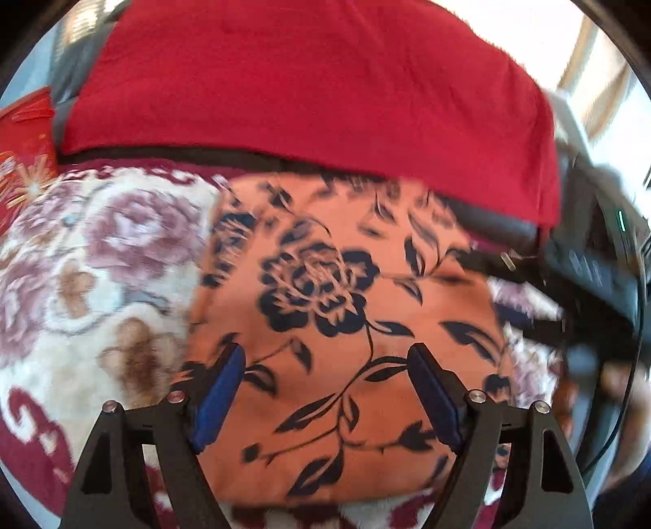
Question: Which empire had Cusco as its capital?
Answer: The Inca Empire

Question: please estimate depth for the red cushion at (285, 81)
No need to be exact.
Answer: about 31 cm

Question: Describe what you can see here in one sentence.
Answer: My two black gripper fingers with blue pads are in front of an orange fabric item with dark flowers, which rests on a floral cover below a draped red cloth.

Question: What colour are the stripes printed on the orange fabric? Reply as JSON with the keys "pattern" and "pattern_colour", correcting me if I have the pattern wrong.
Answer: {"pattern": "flowers and leaves, not stripes", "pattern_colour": "dark, nearly black"}

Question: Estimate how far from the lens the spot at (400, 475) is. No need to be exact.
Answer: about 9 cm

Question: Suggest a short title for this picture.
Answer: Orange floral fabric before the gripper

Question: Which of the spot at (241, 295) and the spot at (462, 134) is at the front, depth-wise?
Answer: the spot at (241, 295)

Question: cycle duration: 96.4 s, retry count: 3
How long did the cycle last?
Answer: The cycle lasted 96.4 s.

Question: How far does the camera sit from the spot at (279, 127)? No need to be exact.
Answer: about 34 cm

